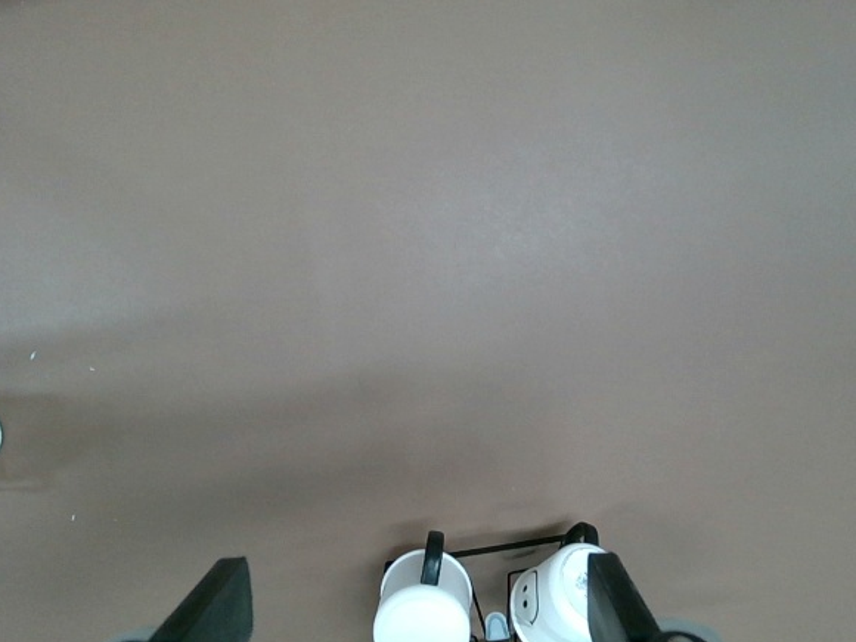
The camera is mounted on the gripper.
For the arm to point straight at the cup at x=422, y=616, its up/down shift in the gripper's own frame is 22.3 centimeters down.
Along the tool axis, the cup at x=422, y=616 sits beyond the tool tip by 34.2 centimeters.
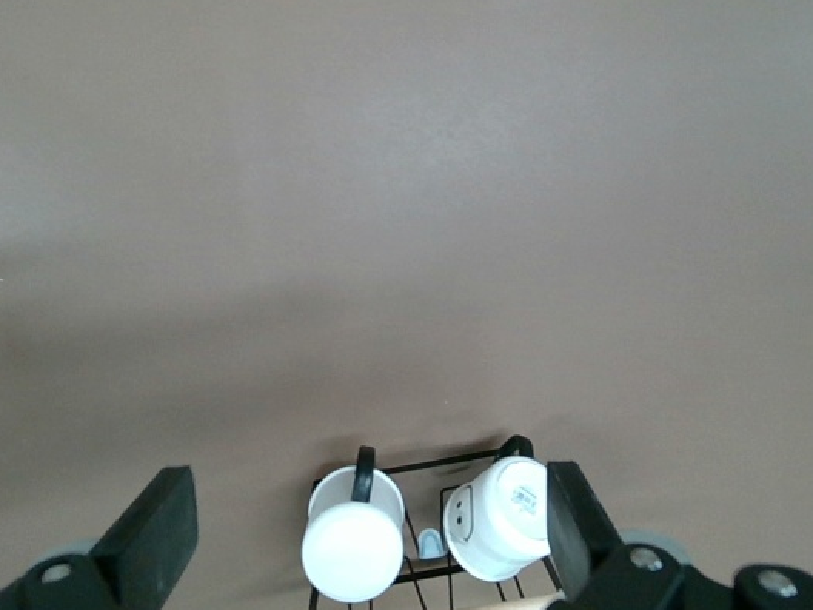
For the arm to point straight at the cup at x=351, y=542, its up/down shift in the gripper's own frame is 23.8 centimeters down.
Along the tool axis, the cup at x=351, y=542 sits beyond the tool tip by 34.2 centimeters.
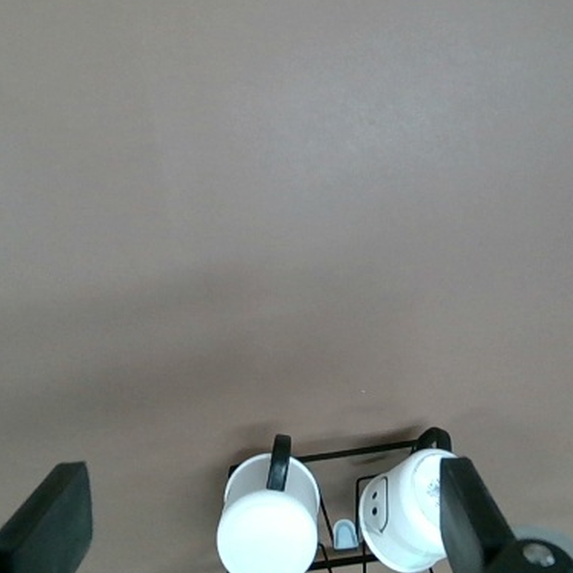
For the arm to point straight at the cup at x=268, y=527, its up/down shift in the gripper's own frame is 22.7 centimeters down.
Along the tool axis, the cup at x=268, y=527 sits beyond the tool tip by 34.2 centimeters.
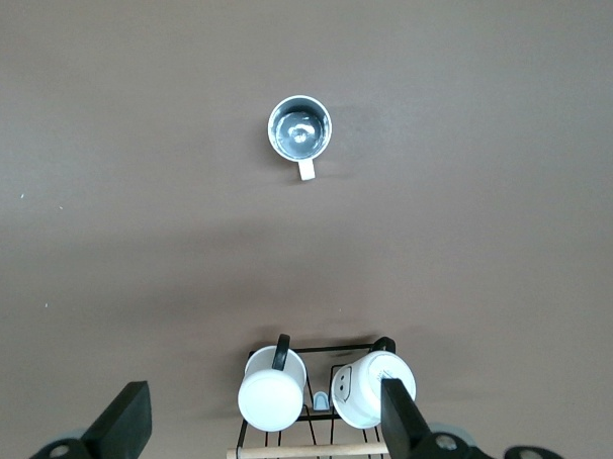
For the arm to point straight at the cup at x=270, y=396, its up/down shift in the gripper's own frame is 19.5 centimeters down.
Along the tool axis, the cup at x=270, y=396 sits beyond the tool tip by 35.8 centimeters.
